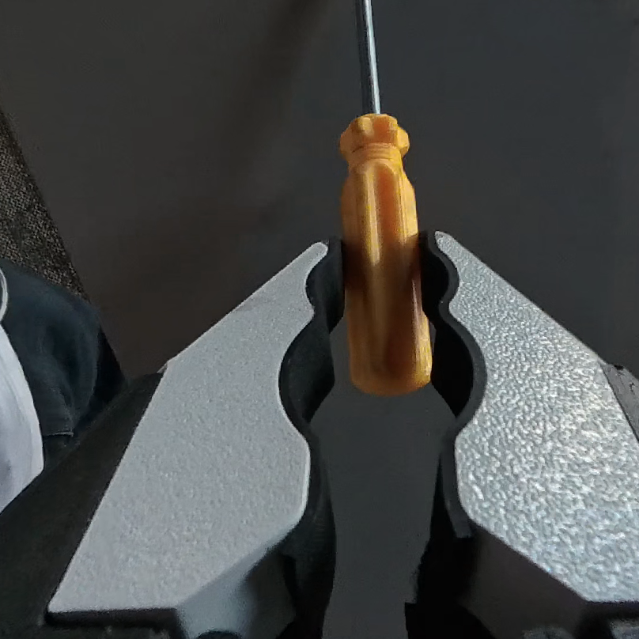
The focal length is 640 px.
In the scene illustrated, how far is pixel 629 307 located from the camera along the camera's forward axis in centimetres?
17.4

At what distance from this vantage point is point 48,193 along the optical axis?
173 mm

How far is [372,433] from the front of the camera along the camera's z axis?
0.166m

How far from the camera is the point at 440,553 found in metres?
0.161

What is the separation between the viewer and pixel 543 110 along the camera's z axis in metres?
0.182

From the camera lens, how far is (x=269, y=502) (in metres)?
0.076

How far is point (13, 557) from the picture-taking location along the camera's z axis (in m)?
0.074

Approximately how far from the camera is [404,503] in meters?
0.164

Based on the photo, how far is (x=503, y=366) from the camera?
0.304 ft
